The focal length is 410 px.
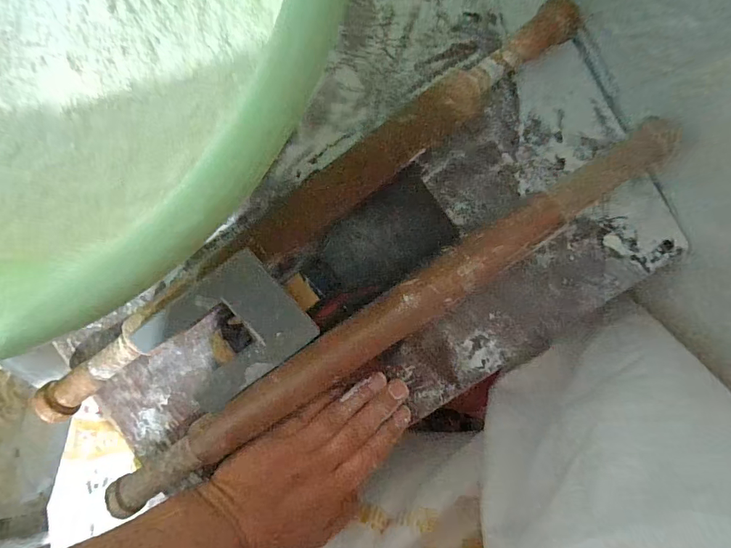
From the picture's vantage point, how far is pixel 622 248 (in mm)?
315

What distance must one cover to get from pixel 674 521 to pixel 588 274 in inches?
6.85

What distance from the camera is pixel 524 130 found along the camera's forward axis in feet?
1.00

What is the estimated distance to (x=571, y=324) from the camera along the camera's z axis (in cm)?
32.1

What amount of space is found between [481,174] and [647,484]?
0.22 m

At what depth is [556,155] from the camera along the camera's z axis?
309mm

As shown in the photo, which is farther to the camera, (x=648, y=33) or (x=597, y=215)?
(x=597, y=215)

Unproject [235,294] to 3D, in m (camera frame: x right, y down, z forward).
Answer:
(-0.089, 0.014, 0.278)

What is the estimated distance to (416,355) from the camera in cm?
32.1

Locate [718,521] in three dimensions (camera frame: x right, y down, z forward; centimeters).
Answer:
(15.7, 11.0, 18.1)

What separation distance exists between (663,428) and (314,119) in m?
0.30

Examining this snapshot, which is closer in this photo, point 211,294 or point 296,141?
point 211,294

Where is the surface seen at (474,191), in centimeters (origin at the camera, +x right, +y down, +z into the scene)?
(8.3, -6.3, 30.7)

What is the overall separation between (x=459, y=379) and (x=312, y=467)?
5.07 inches

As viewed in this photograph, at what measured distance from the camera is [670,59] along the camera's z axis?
24.7cm

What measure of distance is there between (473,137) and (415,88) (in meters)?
0.06

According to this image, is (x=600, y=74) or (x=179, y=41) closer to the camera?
(x=179, y=41)

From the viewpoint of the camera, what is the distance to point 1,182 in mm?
240

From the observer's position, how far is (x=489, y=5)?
0.30m

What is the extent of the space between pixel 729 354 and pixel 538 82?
27.4 centimetres

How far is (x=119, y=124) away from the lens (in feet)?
0.80
